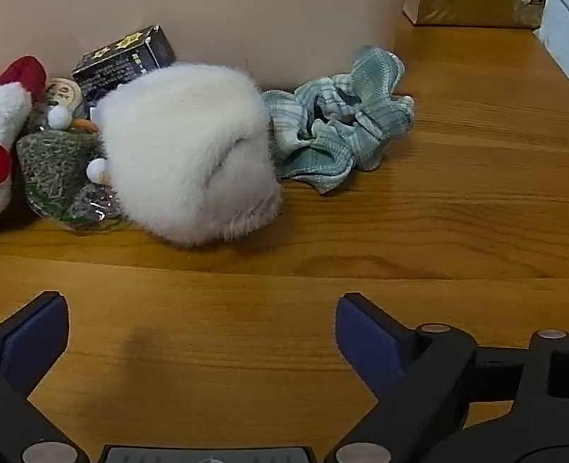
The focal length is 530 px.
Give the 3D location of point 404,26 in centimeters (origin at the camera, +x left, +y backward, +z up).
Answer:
(-9.9, -39.4, 15.9)

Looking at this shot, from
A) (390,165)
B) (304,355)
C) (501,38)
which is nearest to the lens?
(304,355)

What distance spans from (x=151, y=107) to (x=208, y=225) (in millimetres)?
55

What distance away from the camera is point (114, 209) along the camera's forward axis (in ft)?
0.748

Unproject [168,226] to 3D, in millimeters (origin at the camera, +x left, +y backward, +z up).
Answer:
(46, -207, 2)

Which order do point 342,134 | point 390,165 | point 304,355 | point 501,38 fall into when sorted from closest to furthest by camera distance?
point 304,355, point 342,134, point 390,165, point 501,38

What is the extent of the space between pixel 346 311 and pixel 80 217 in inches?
5.51

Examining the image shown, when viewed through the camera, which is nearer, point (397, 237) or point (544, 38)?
point (397, 237)

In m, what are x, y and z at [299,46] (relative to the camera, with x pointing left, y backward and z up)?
(-0.009, -0.276, 0.099)

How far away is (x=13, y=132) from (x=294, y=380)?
0.163 m

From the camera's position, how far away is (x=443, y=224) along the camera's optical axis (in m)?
0.249

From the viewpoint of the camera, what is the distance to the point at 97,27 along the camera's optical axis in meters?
0.263

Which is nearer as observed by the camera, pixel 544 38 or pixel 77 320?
pixel 77 320

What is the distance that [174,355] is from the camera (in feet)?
0.635

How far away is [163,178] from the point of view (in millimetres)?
202

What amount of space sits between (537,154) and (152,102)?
223 mm

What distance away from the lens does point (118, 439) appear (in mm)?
168

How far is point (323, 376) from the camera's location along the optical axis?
0.192 metres

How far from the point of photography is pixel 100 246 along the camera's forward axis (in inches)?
8.91

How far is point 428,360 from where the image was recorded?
0.088 meters

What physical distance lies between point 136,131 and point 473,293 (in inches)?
6.26
